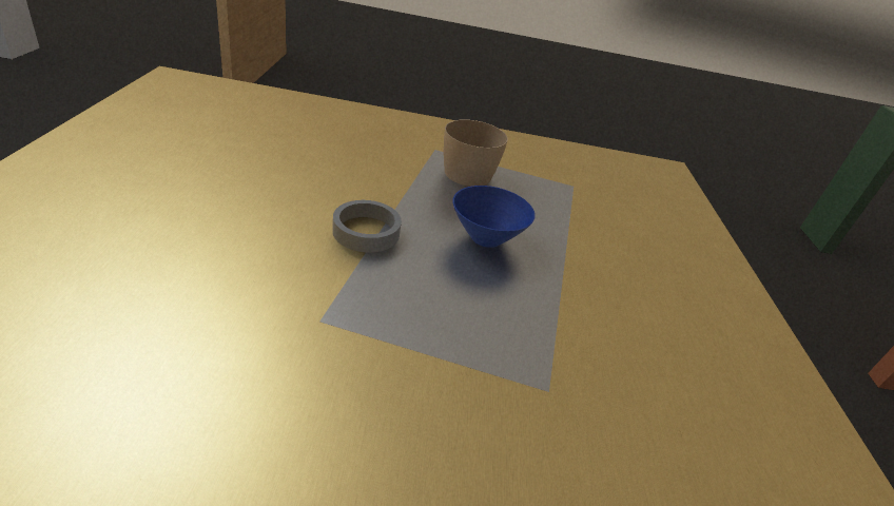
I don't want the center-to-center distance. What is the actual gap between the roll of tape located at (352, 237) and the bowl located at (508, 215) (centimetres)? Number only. 7.6
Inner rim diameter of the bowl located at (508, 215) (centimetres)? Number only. 11.4
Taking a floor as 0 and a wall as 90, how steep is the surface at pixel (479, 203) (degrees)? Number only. 56
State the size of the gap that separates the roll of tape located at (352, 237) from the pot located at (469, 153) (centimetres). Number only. 16.8
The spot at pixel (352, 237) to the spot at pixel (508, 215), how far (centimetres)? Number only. 23.8
